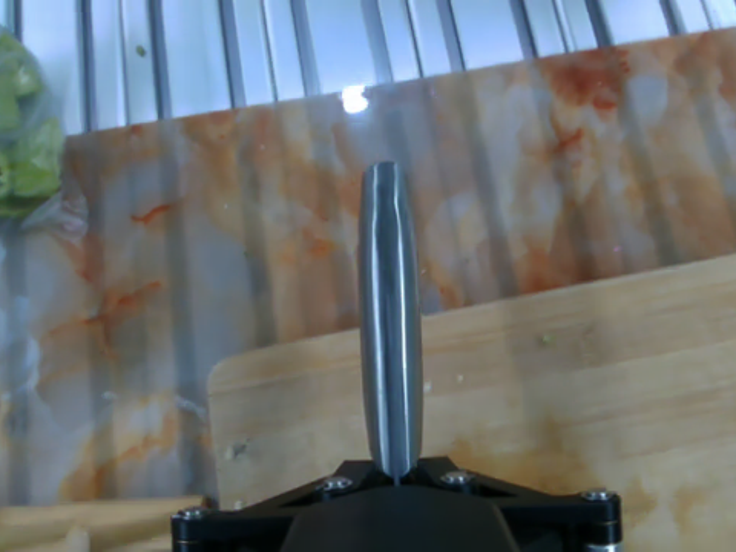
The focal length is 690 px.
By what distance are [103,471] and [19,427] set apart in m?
0.05

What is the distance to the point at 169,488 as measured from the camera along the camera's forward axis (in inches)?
12.66

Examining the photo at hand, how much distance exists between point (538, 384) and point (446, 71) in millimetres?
178

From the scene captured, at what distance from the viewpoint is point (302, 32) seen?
1.283 ft

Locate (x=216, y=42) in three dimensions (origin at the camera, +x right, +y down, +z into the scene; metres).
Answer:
(-0.084, -0.130, 0.394)

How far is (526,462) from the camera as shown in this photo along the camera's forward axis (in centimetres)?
29.6

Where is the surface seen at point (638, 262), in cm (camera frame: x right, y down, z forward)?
(13.3, -0.6, 33.6)

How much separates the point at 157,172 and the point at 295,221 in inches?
3.10

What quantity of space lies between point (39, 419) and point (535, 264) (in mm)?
250

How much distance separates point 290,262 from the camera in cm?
35.0

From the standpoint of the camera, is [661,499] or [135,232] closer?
[661,499]

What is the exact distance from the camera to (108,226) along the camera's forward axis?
0.36 metres

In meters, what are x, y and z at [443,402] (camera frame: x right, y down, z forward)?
(0.034, 0.056, 0.306)

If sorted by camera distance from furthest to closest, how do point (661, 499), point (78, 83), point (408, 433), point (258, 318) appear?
point (78, 83), point (258, 318), point (661, 499), point (408, 433)

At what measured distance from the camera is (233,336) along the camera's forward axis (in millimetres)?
341

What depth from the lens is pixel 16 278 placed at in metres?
0.36

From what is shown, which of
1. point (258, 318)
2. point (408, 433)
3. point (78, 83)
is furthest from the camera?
point (78, 83)

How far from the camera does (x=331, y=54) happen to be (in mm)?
385

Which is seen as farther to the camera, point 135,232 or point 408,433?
point 135,232

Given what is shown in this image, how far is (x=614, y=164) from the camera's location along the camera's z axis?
35.2 centimetres

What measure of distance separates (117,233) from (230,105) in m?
0.09

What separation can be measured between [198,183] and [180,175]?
1.1 centimetres

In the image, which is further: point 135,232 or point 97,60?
point 97,60
